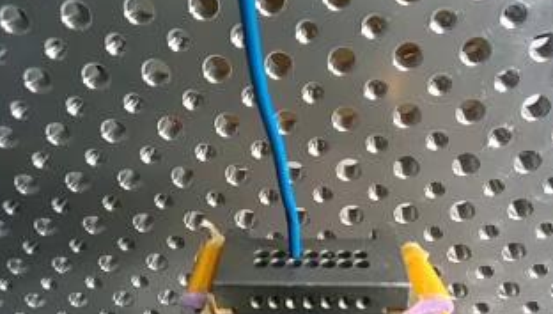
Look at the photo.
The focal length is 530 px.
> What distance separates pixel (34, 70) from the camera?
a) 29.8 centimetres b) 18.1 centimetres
b)
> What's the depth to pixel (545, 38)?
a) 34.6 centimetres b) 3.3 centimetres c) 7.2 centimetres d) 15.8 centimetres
d)
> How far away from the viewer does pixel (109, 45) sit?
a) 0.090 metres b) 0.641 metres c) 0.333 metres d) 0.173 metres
d)
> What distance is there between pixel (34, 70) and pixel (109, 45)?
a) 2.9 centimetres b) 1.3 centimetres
a)
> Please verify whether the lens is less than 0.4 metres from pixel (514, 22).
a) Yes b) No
a)
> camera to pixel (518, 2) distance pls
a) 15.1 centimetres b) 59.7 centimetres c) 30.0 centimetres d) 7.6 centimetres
a)
